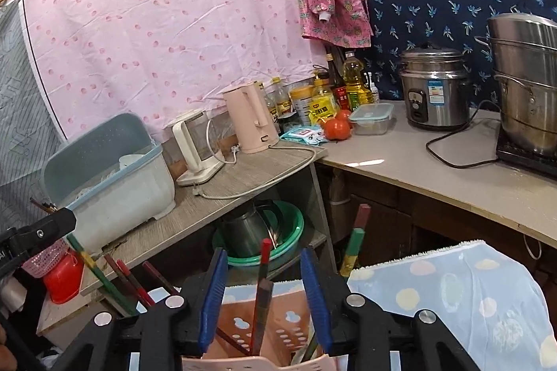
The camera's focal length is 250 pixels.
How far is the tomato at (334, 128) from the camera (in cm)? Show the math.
Physical span ≈ 9.1 cm
Opposite edges: (323, 129), (350, 128)
Span in the image = sqrt((350 - 323)^2 + (129 - 128)^2) = 27 px
Distance from the camera = focal length * physical span / span in the image = 250 * 9.1 / 27 = 84.3 cm
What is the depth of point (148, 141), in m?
0.69
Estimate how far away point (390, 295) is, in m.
0.29
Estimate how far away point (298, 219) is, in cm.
85.7
